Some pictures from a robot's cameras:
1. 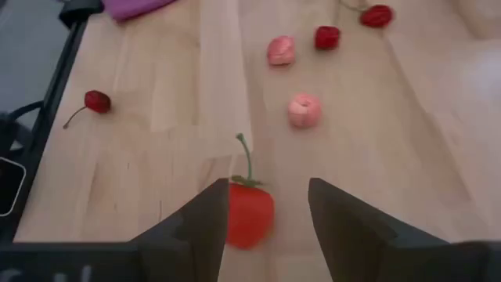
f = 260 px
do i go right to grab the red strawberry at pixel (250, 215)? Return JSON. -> {"answer": false}
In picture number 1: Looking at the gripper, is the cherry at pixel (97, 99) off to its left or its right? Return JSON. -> {"answer": "left"}
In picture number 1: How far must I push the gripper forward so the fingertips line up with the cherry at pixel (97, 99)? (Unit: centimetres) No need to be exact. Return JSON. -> {"answer_cm": 14}
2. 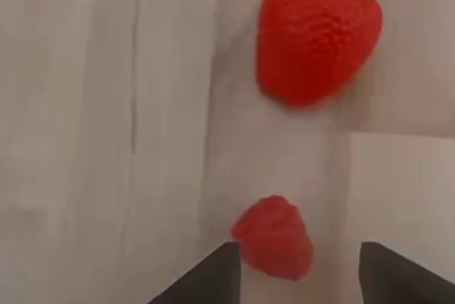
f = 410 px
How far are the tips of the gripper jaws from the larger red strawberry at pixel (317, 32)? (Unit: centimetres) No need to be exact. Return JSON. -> {"answer_cm": 7}
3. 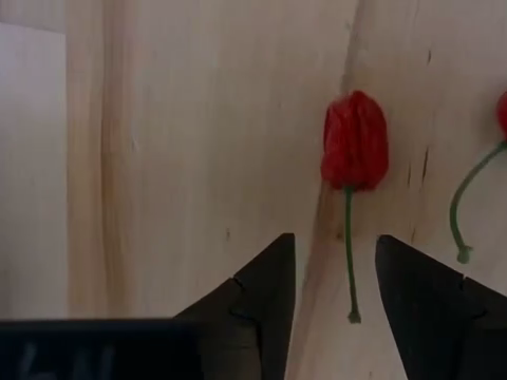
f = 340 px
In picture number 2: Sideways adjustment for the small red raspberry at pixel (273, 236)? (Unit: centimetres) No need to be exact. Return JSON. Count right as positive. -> {"right_cm": -1}
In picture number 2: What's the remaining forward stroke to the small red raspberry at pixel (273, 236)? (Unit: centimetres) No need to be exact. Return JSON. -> {"answer_cm": 2}
